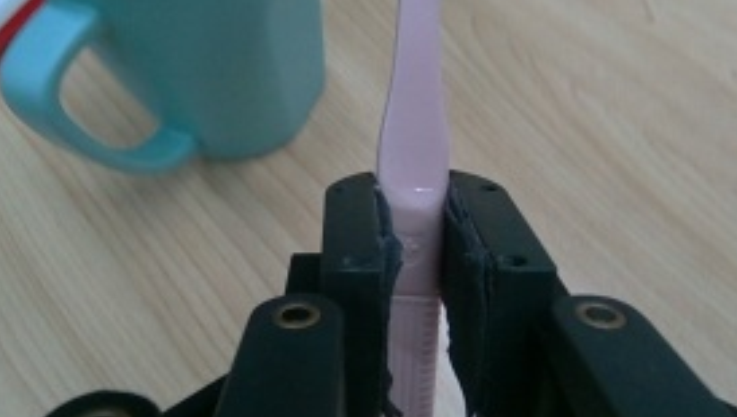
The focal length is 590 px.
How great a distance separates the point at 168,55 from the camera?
163 millimetres

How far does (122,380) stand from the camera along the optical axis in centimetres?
19.6

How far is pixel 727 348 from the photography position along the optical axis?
0.607ft

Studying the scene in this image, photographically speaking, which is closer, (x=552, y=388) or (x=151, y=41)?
(x=552, y=388)

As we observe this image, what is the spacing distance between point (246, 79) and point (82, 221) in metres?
0.096

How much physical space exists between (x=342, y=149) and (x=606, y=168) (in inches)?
3.90

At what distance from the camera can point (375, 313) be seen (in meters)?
0.076

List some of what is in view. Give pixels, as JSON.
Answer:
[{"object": "pale pink toothbrush", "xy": [418, 68]}]

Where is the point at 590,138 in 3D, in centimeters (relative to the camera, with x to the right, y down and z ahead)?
(8.4, -2.7, 22.2)

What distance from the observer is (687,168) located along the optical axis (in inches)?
8.40

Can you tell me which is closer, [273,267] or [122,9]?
[122,9]

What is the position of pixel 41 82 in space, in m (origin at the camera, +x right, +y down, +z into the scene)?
(-0.081, -0.031, 0.141)

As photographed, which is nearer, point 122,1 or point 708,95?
point 122,1

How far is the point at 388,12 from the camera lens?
26.0 centimetres

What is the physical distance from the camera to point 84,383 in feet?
0.646

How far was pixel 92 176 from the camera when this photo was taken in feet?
0.770

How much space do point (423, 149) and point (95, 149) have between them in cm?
11.4
